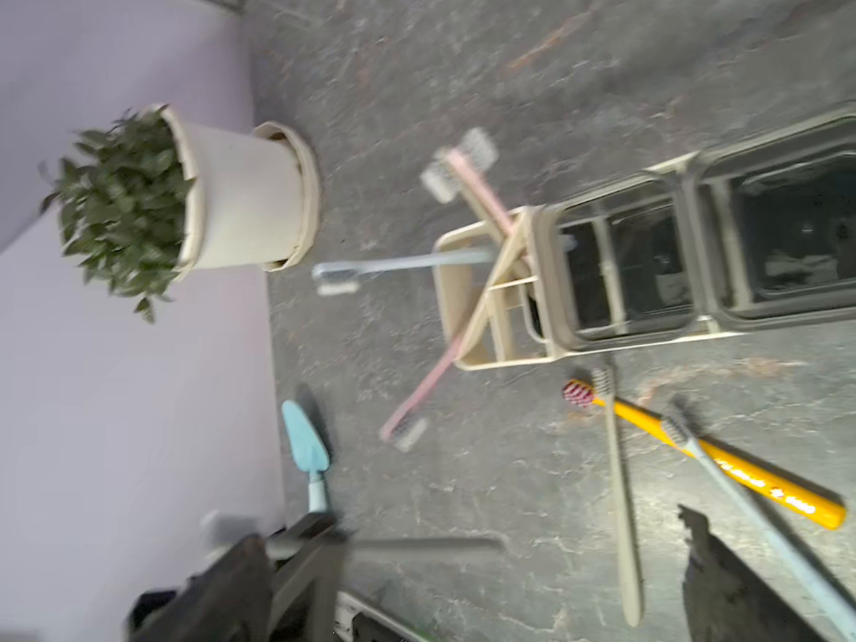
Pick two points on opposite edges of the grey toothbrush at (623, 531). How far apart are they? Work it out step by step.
Actual span ~ 18.4 cm
Opposite edges: (602, 366), (636, 626)
Apparent span = sqrt((636 - 602)**2 + (626 - 366)**2) = 262 px
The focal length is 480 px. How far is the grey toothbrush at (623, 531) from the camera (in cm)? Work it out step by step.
Distance from the camera = focal length * actual span / apparent span = 480 * 18.4 / 262 = 33.7 cm
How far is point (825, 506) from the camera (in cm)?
27.7
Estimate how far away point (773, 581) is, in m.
0.304
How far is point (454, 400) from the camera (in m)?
0.452
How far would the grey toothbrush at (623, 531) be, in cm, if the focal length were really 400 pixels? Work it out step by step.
Distance from the camera = focal length * actual span / apparent span = 400 * 18.4 / 262 = 28.1 cm
